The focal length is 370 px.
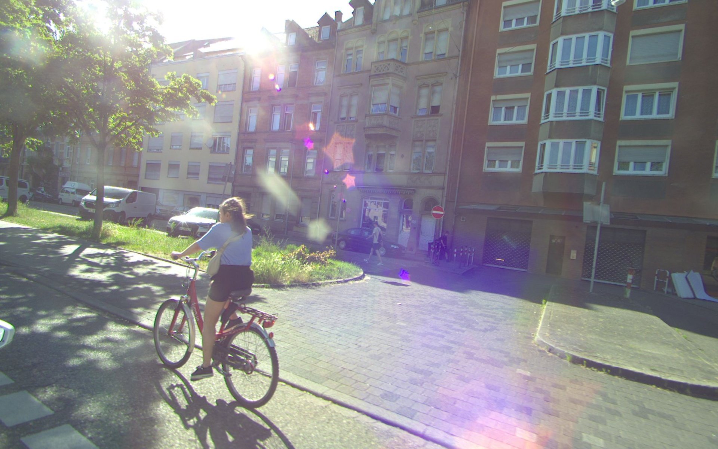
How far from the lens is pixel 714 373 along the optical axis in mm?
5084

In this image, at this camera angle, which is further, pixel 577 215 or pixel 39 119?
pixel 577 215

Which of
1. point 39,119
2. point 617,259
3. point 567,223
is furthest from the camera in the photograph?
point 617,259

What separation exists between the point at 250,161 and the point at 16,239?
22844 millimetres

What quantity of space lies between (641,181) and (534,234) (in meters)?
5.37

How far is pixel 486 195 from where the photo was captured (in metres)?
21.8

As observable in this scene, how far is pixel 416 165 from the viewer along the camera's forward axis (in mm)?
25088

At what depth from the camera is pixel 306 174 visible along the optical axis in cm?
2959

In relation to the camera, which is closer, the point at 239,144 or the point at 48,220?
the point at 48,220

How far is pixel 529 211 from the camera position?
20.5 metres

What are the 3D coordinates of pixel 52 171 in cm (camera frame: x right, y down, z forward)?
(-3932, -774, 4714)

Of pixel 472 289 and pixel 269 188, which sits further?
pixel 269 188

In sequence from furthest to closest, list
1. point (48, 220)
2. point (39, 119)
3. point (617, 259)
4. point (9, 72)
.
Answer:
point (617, 259)
point (48, 220)
point (39, 119)
point (9, 72)

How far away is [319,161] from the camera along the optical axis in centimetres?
2873

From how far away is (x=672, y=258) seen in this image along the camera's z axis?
17530 mm

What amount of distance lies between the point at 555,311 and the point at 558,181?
1319 cm

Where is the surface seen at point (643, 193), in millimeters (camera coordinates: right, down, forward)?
(13850, -1956, 18096)

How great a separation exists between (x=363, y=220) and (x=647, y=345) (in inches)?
1058

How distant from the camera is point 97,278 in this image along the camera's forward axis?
716cm

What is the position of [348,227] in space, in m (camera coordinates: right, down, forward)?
(-0.87, -0.51, 27.00)

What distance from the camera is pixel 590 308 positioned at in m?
9.52

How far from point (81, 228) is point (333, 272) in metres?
11.1

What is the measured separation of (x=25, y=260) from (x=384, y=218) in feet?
79.8
